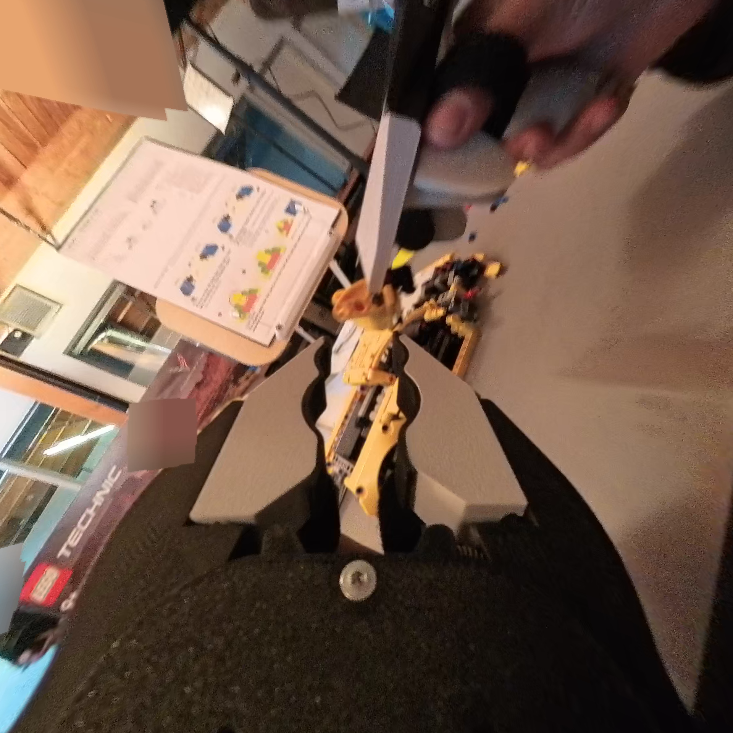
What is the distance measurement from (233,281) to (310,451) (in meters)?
0.532

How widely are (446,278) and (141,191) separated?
624 millimetres

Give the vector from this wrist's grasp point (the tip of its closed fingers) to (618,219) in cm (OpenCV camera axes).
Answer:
(15.8, -7.8, 4.0)

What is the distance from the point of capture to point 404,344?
0.124 meters

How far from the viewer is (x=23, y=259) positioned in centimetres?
294.0

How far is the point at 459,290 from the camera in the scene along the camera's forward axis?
280mm

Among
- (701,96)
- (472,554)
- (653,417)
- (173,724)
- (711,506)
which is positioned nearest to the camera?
(173,724)

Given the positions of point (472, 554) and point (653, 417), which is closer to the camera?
point (472, 554)

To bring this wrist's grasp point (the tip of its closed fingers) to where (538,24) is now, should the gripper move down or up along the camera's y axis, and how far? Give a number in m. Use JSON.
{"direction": "up", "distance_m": 0.113}

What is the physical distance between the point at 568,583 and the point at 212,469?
7.5 cm

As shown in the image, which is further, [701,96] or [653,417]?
[701,96]

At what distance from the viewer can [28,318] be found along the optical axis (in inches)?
117.21

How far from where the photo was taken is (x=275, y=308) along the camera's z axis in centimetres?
52.2

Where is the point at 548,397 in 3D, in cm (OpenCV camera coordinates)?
(10.4, 1.8, 17.6)

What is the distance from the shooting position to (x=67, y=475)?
3.457 metres

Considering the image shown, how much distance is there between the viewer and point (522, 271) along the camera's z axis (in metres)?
0.251

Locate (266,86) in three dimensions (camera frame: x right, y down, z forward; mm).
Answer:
(-225, -629, 692)

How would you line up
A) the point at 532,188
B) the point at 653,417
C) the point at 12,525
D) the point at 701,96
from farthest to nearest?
the point at 12,525 > the point at 532,188 > the point at 701,96 > the point at 653,417

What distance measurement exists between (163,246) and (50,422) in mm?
4189

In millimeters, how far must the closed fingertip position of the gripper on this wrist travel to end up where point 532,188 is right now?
270

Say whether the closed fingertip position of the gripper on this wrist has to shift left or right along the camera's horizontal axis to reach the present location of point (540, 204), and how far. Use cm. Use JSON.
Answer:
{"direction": "right", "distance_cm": 15.5}

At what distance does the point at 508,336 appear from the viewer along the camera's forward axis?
22.9cm

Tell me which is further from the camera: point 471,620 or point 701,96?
point 701,96

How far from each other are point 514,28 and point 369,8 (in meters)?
0.099

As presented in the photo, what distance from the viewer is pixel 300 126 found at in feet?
13.324

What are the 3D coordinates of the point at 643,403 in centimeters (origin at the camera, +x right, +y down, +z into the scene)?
(12.1, 1.6, 13.4)

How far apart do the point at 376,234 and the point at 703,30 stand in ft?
0.541
